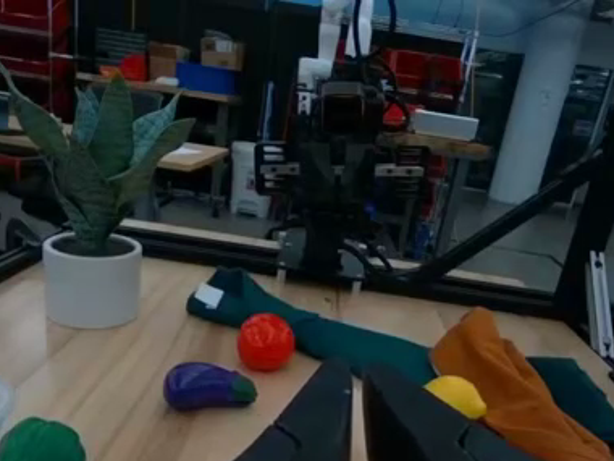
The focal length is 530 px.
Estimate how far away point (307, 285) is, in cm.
75.1
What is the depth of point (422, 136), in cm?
221.9
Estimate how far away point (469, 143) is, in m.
2.190
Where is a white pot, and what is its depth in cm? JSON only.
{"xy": [91, 282], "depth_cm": 51.4}
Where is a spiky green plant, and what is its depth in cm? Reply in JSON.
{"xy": [102, 159], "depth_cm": 49.7}
